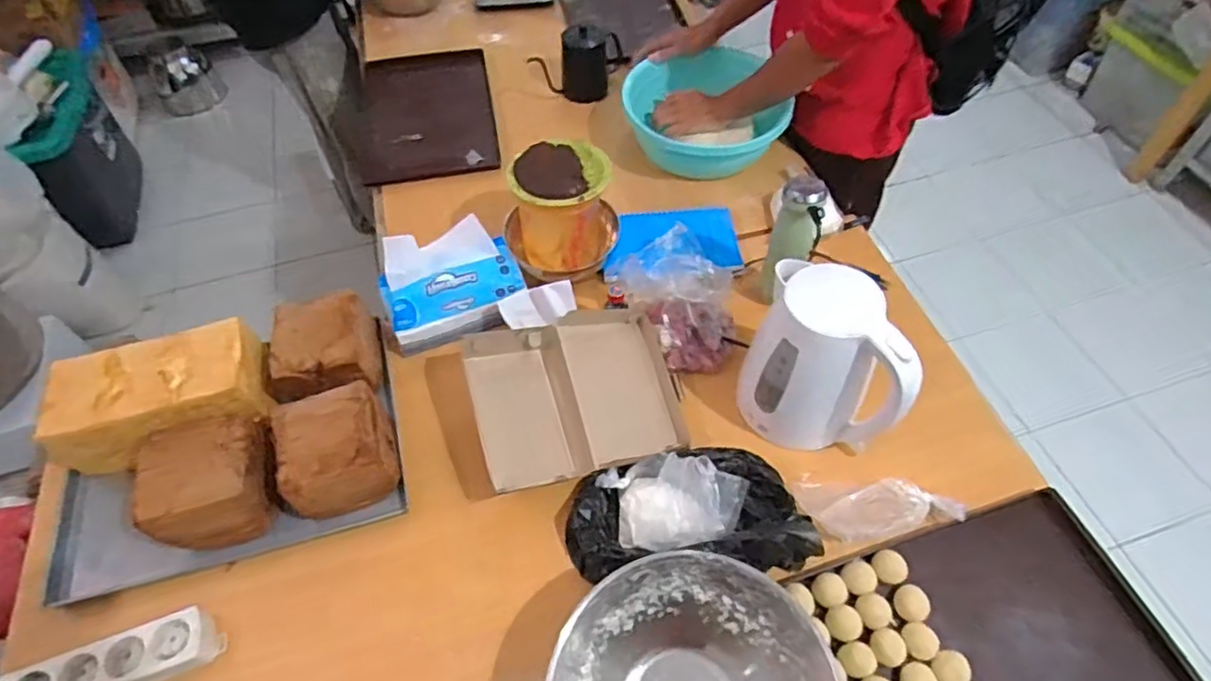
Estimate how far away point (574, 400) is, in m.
0.82
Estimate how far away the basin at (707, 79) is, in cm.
109.3
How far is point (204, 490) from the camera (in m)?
0.70
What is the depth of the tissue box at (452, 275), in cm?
90.5
